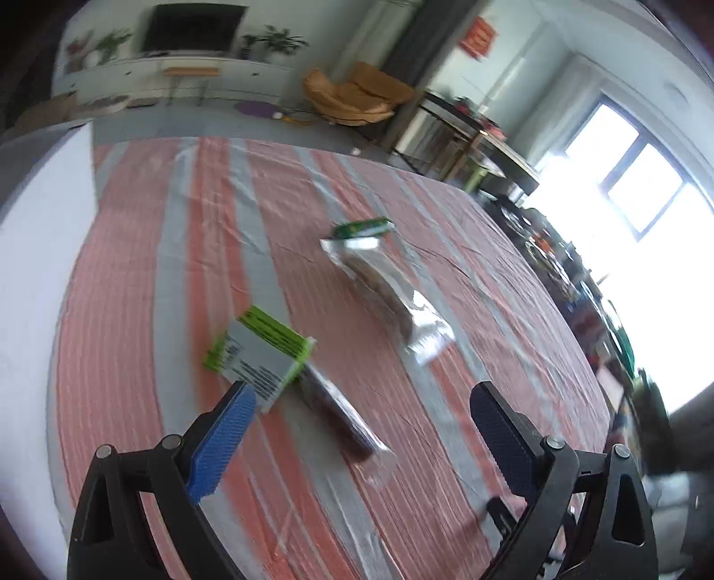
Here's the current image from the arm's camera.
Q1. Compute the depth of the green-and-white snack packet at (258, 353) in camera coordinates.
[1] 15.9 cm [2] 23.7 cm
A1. 1

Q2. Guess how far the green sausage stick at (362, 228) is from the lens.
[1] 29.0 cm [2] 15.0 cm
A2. 1

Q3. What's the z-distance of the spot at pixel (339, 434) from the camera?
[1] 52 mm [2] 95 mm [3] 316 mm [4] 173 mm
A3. 4

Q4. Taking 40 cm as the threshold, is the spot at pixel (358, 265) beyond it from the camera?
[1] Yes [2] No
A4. 2

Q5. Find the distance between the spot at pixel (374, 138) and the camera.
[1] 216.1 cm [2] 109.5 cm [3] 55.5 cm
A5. 1

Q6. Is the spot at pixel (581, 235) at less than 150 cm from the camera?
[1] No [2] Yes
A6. 1

